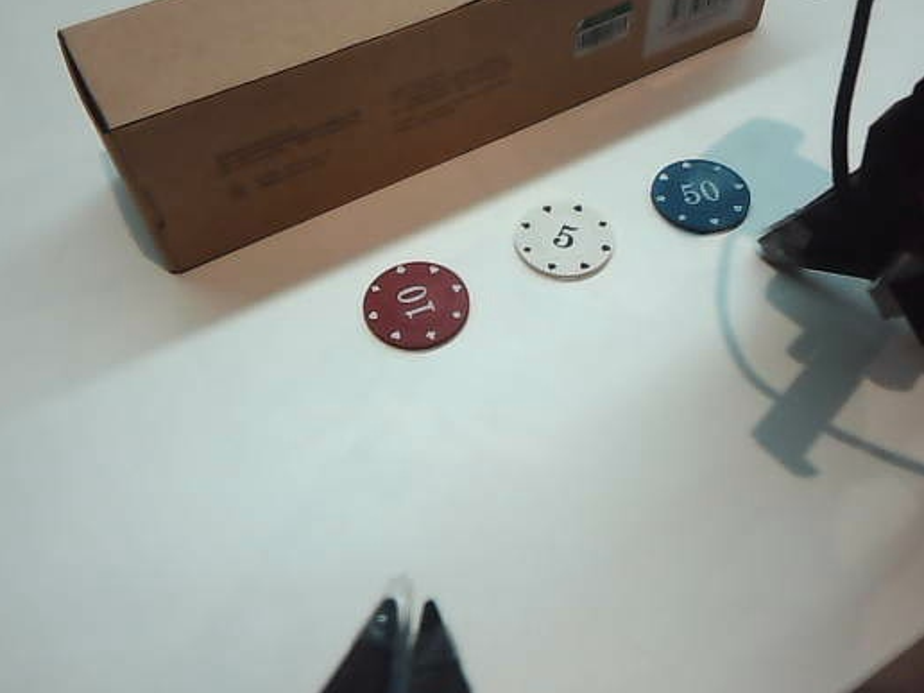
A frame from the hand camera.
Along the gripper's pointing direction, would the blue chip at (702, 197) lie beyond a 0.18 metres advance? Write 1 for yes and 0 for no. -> 1
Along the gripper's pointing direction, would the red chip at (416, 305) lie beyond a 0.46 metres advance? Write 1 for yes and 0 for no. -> 0
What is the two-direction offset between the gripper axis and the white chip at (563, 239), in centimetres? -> It's 3.7 centimetres right and 4.7 centimetres down.
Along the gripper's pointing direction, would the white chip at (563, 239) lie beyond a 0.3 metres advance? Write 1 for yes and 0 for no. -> 0
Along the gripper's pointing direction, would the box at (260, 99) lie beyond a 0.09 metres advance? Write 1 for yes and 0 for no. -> 1
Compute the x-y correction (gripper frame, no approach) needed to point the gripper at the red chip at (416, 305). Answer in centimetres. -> Shift 1.7 centimetres left and 6.0 centimetres down.
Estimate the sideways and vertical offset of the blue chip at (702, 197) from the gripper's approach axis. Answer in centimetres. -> You'd move 9.3 centimetres right and 3.8 centimetres down.
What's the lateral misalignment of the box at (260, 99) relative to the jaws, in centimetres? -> 6.7 centimetres left, more or less.
